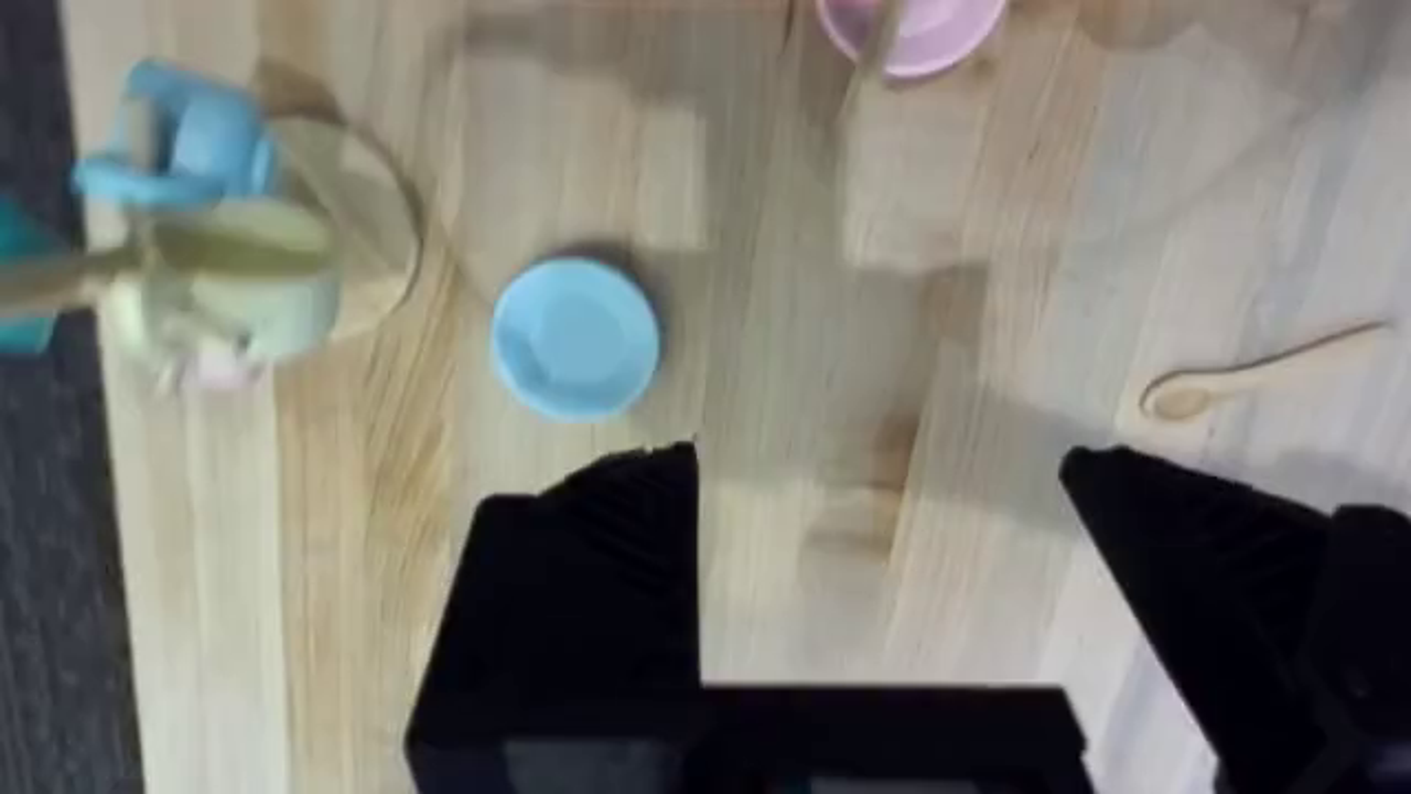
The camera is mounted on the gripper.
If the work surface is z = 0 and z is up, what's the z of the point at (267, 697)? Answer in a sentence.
It's 0.000 m up.
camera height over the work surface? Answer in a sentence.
It's 0.376 m up.
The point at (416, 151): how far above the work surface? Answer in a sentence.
It's 0.000 m up.
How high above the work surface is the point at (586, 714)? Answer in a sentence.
It's 0.301 m up.
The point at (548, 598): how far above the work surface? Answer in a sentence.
Its height is 0.280 m.
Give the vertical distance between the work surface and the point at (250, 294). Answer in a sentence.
Its height is 0.148 m.
